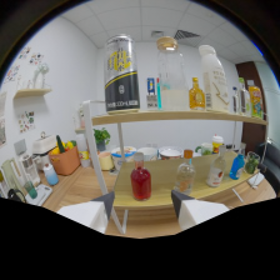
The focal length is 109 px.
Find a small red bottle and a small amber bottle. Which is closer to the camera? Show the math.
Small red bottle: at (140, 183), depth: about 18.3 cm
Small amber bottle: at (197, 95), depth: about 24.4 cm
Compare the depths: 18.3 < 24.4
Closer: small red bottle
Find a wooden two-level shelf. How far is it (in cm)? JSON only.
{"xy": [188, 116], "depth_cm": 13.4}
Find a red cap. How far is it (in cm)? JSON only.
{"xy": [188, 154], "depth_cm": 18.0}
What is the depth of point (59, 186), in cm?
42.6
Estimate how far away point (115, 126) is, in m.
1.986
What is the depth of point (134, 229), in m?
0.252
